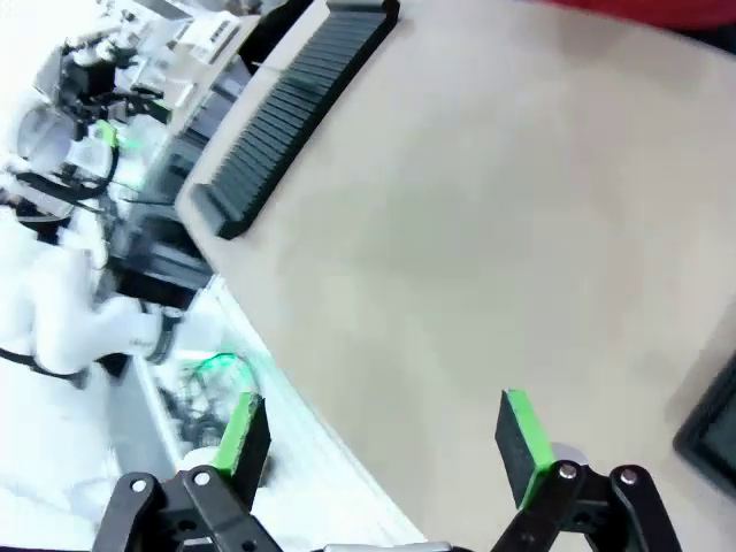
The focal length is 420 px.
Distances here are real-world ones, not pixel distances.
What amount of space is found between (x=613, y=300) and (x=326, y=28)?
2.207ft

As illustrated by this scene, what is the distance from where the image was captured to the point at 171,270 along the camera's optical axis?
194.7 centimetres

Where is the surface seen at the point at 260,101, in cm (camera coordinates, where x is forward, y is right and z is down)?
(73.5, -21.5, -36.2)

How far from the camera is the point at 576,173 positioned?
13.81 inches

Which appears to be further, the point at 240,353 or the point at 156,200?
the point at 156,200

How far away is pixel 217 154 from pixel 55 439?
274.5cm

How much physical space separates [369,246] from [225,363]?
496 millimetres

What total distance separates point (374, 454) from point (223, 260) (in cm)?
42.6

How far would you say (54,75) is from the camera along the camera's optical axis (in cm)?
37.2

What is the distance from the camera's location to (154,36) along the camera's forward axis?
103.37 inches

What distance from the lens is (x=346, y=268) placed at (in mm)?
494

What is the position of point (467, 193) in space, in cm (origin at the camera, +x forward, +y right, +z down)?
(41.9, 10.2, -9.8)

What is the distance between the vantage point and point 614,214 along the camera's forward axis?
319mm

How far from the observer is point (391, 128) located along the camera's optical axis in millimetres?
514

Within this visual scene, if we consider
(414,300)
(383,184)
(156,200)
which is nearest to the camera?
(414,300)

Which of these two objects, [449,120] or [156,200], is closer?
[449,120]

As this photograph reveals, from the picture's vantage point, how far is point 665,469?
0.237 meters

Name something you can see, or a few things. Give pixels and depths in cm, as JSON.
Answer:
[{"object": "tray", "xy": [713, 424], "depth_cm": 21.5}, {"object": "rack", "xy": [289, 108], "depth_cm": 63.8}]
